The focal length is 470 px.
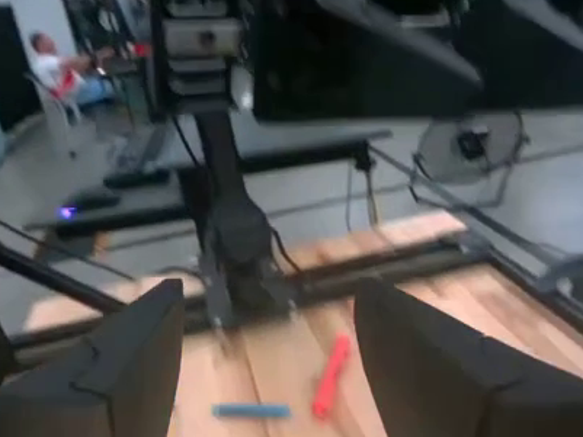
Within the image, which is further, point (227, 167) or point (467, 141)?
point (467, 141)

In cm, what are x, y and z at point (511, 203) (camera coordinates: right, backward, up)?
(118.3, -275.2, 8.0)

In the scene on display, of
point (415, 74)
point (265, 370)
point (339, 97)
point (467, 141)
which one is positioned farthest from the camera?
point (467, 141)

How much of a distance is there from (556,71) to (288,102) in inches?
3.23

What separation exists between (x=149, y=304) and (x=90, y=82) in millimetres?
4836

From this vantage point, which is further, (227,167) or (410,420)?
(227,167)

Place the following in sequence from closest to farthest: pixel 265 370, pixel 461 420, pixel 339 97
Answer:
pixel 461 420 → pixel 339 97 → pixel 265 370

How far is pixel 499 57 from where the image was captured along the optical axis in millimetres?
174

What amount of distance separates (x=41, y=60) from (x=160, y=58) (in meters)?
5.050

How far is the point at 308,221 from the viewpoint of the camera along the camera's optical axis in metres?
2.813

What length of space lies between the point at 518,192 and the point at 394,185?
27.18 inches

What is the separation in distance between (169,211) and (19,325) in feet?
1.183

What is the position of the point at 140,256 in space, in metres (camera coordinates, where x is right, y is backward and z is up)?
(-0.870, -2.616, -0.217)

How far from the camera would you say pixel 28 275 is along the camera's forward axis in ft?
1.824

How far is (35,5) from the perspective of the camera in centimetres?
491.0

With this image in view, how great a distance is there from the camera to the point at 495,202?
2791mm

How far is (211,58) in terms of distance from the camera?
173 millimetres

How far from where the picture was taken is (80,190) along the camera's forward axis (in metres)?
0.967

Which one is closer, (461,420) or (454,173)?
(461,420)

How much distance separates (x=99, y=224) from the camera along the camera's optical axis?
3.044ft

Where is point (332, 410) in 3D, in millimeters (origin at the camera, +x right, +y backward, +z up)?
(43, -528, -211)

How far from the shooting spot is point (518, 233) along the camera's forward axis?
2.481 meters
